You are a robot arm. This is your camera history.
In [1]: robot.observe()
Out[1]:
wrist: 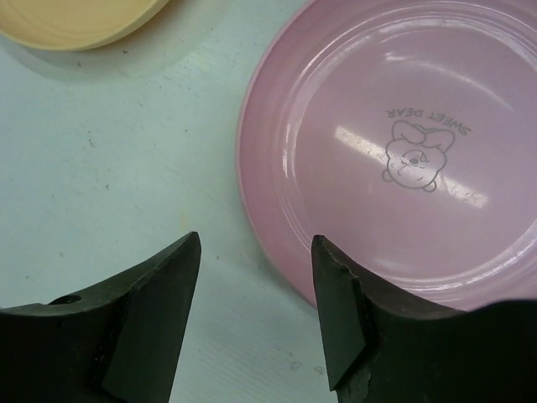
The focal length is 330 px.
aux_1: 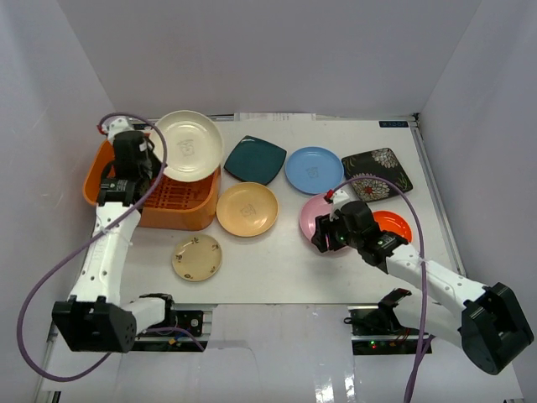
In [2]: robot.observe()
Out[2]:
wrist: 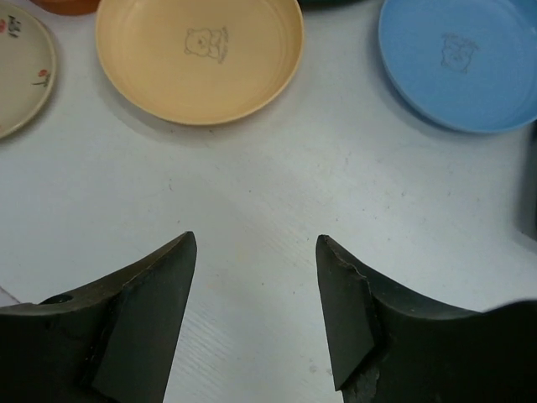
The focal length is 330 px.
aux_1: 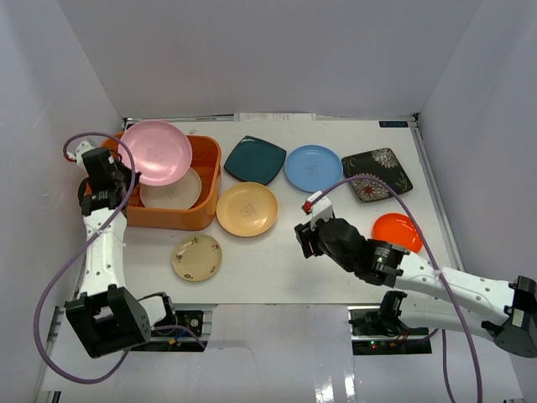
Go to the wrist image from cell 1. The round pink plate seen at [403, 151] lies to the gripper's right.
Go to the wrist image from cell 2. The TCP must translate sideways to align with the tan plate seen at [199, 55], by 6.7 cm to the left.
